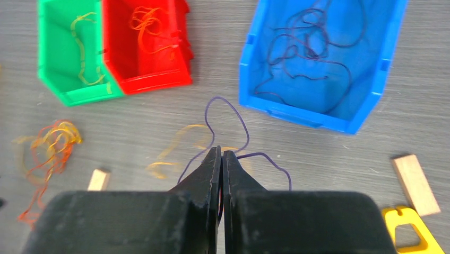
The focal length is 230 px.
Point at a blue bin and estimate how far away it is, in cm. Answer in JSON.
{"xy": [321, 93], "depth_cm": 34.1}
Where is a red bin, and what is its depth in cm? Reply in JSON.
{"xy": [149, 55], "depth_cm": 41.4}
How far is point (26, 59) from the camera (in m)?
0.48
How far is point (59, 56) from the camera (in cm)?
39.4
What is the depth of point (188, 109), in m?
0.39
